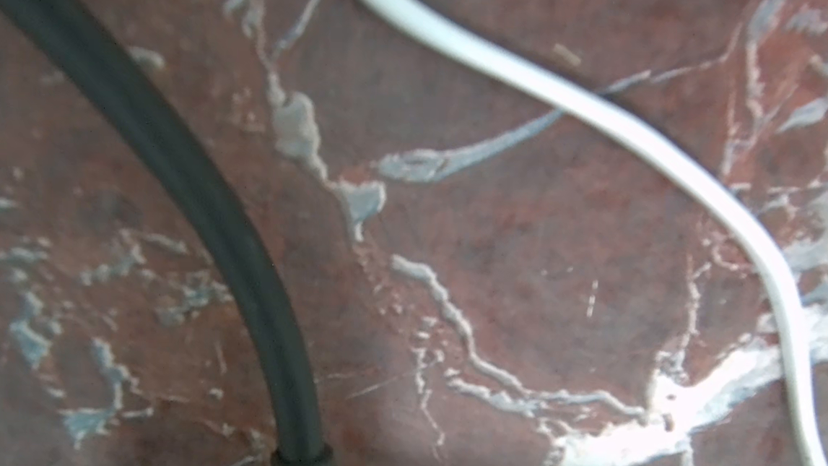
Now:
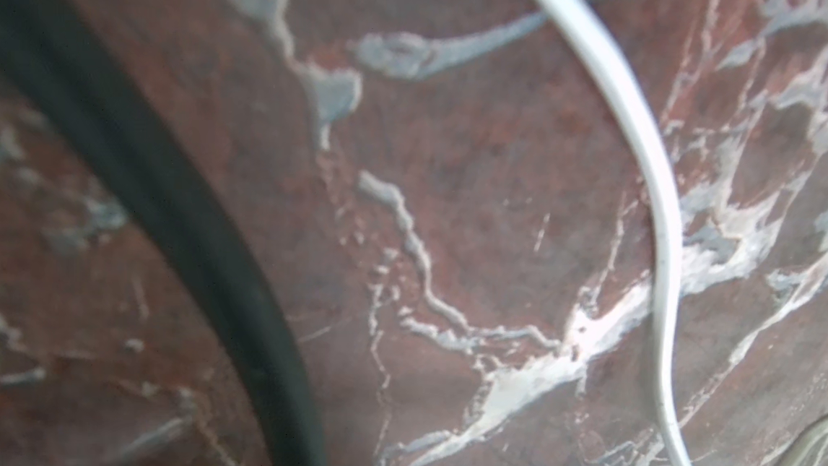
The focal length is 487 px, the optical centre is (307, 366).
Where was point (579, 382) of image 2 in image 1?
[683, 456]
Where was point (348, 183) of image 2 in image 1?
[382, 265]
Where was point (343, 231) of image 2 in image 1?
[382, 303]
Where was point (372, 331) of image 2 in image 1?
[420, 390]
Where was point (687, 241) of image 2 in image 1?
[800, 300]
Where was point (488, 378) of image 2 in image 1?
[558, 443]
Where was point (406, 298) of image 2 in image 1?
[451, 360]
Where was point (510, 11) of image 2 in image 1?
[515, 119]
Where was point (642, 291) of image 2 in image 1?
[747, 357]
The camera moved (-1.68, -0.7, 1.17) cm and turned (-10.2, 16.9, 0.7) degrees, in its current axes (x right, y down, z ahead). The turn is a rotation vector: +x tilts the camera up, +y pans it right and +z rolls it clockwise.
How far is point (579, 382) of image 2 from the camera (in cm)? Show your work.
Same point in image 1: (683, 456)
Lens distortion: small
Corrected for the turn = (683, 456) rotated by (10.2, -16.9, -0.7) degrees = (489, 358)
Parallax in x = 489 - 579 = -90 px
Pixels from centre = 489 - 307 = 182 px
Depth = (focal length · move right - pixels from centre · move ahead) / parallax = (487 · (-1.68) - 182 · 1.17) / (-90) = (-818.16 - 212.94) / (-90) = -1031.1 / (-90) = 11.5 cm
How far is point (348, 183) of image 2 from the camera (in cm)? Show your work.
Same point in image 1: (382, 265)
Lens distortion: small, but non-square pixels can throw off triangulation
Depth ≈ 6.5 cm
